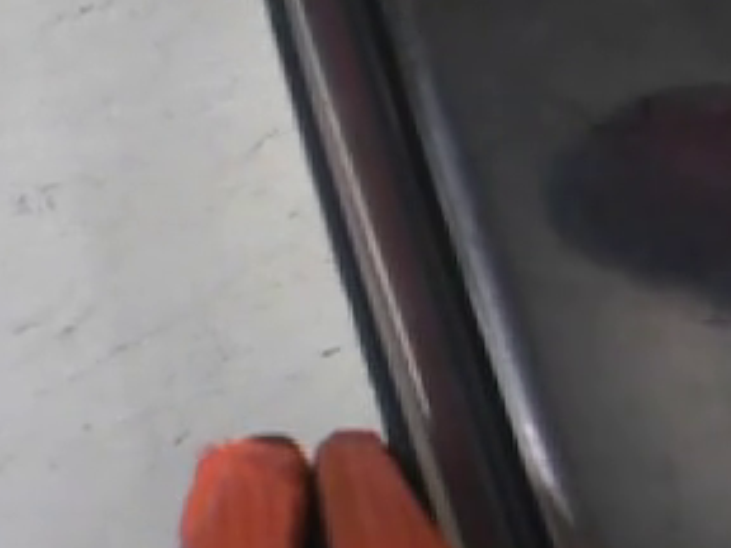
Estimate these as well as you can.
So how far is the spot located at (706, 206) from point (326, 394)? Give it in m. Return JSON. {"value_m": 0.066}
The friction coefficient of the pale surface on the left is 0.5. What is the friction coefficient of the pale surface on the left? 0.5
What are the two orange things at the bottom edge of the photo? They look like the tips of the gripper's fingers.
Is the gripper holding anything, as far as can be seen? Nothing that can be seen
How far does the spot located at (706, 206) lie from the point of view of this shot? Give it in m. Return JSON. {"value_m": 0.197}
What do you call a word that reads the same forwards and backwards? A palindrome
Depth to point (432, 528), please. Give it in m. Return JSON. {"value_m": 0.098}
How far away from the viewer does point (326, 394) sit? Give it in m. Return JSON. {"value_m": 0.191}
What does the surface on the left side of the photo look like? It is a pale, whitish surface with small dark scuffs and marks.
